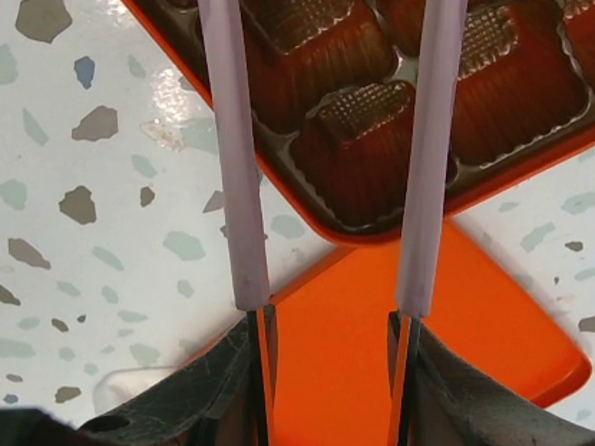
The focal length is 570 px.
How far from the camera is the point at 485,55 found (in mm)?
200

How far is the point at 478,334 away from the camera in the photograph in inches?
11.86

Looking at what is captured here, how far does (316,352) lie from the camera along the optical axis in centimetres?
30.3

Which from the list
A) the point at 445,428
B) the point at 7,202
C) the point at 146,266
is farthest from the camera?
the point at 146,266

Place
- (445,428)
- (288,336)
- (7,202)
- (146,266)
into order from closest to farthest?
1. (445,428)
2. (7,202)
3. (146,266)
4. (288,336)

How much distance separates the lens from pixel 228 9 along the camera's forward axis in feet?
0.322

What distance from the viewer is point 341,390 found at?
32.6cm

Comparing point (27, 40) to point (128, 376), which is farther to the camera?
point (128, 376)

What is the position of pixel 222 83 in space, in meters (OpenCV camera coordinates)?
(-0.013, -0.024, 0.099)

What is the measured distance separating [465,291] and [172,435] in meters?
0.239

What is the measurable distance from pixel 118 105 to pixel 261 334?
0.441 feet

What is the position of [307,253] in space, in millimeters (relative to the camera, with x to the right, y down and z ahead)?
(5, 14, 263)

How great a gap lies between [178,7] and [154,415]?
10.4 centimetres

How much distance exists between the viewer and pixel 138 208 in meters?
0.244

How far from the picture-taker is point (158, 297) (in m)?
0.278

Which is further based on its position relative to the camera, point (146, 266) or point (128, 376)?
point (128, 376)

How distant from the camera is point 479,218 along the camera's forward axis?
0.254 metres

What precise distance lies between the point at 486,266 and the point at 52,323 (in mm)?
216

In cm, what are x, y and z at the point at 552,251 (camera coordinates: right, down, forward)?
(12.6, 1.4, 26.8)

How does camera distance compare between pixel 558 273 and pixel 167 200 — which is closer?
pixel 167 200

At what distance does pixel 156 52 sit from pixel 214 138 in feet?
0.125

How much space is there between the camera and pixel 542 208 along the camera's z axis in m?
0.252

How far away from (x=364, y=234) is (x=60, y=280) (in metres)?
0.156
